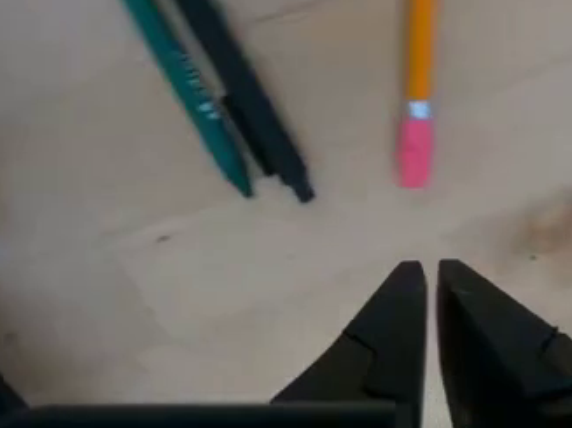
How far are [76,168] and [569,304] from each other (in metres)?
0.193

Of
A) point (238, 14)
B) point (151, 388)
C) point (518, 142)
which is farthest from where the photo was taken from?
point (151, 388)

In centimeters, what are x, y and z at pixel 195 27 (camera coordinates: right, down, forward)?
(-2.5, -5.3, 16.5)

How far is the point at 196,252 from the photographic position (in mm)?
201

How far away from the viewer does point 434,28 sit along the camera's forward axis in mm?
170

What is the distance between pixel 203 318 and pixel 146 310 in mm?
20

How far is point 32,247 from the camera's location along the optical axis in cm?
19.6

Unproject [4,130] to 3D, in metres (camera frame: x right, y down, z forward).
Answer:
(-0.081, -0.025, 0.179)

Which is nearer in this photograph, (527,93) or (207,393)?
(527,93)

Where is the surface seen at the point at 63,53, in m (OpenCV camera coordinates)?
(-0.062, -0.046, 0.169)

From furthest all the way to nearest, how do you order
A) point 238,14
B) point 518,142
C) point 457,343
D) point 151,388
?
point 151,388 → point 518,142 → point 238,14 → point 457,343

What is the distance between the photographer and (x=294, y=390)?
0.062m

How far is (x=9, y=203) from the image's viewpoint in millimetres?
189

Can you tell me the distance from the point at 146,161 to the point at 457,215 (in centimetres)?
10.8

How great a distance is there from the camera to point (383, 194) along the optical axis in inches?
7.69

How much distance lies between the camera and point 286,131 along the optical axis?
18.2 cm

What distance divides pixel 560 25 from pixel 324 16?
77 millimetres

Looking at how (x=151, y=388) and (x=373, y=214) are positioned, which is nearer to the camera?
(x=373, y=214)

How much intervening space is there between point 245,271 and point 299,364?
4.9 centimetres

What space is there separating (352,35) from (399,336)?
4.76 inches

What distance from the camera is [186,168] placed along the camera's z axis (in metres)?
0.187

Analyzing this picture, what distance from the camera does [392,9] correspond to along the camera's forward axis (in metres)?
0.167

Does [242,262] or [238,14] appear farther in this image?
[242,262]
